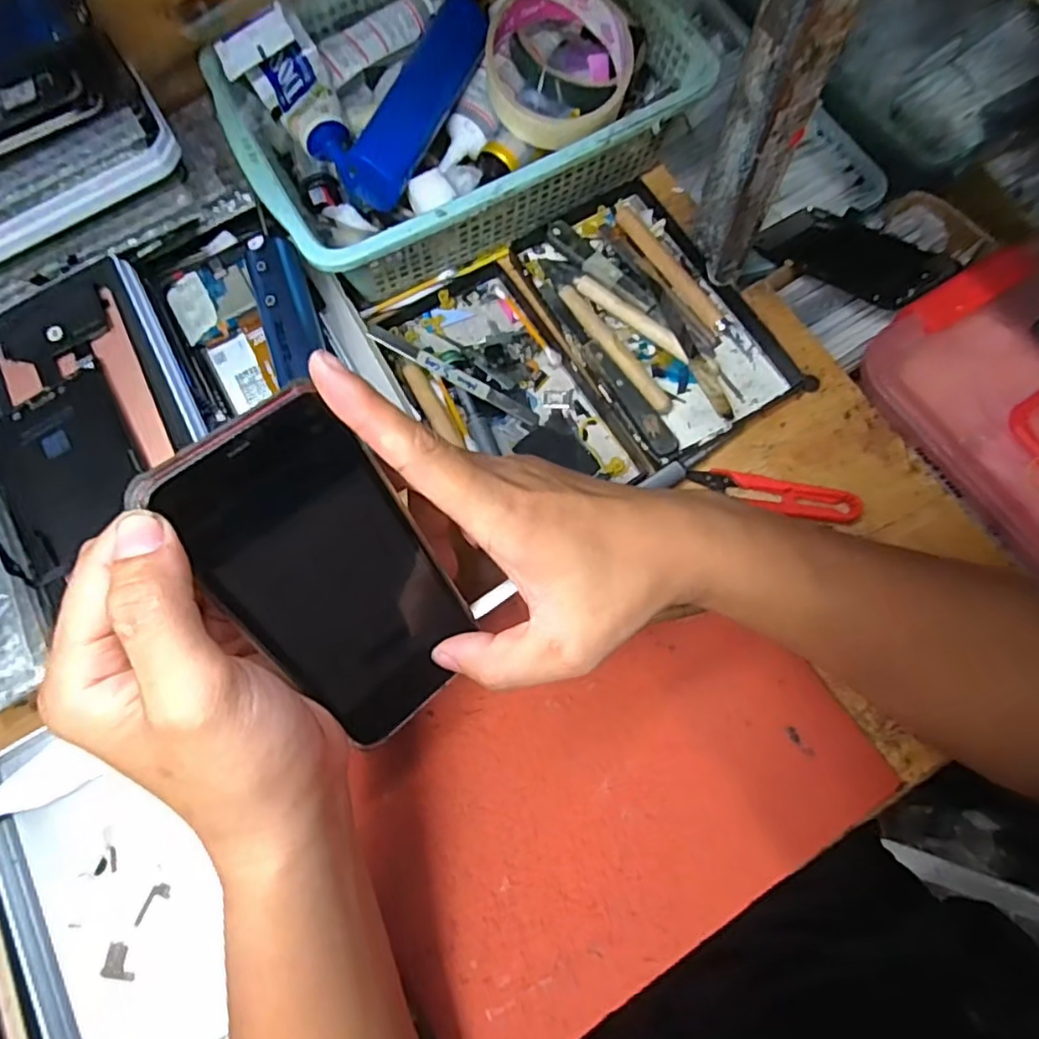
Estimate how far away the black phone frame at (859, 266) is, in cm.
48.9
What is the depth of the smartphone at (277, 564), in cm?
25.1
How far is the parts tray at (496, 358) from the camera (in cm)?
37.9
